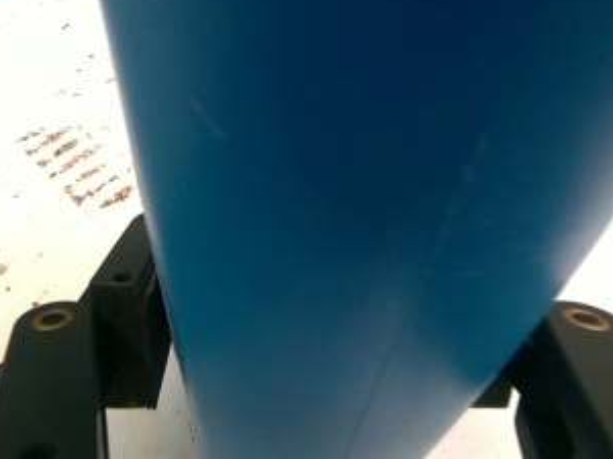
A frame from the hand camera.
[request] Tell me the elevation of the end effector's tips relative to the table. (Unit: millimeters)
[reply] I'd estimate 51 mm.
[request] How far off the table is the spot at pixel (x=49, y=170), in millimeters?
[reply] It's 0 mm up.
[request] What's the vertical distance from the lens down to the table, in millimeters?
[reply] It's 139 mm up.
